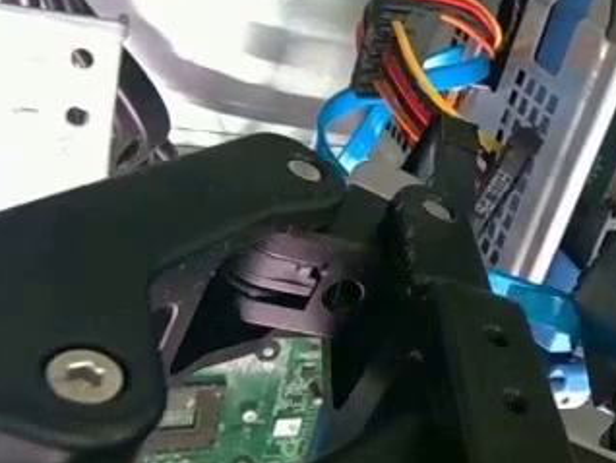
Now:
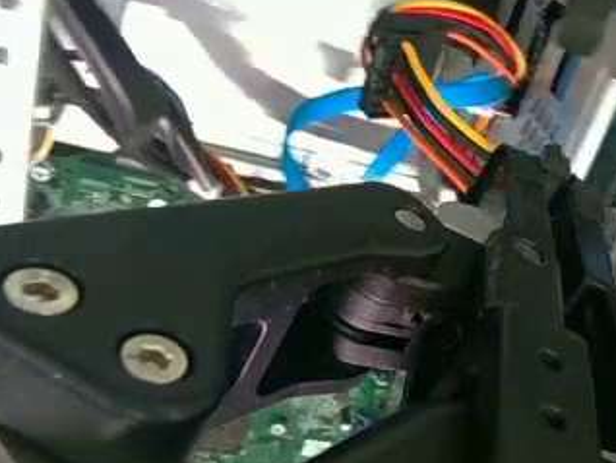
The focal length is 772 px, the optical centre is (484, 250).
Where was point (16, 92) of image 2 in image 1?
[86, 151]
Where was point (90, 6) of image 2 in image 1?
hidden
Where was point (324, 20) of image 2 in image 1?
[256, 1]
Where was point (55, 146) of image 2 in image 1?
out of view
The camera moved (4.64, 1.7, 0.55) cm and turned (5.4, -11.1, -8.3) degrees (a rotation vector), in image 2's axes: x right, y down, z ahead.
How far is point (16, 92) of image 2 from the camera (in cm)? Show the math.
In image 1: (86, 151)
Lens distortion: too large to triangulate
Estimated depth ≈ 13.9 cm
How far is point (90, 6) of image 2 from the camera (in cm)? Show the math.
In image 1: hidden, so can't triangulate
Estimated depth ≈ 16.7 cm
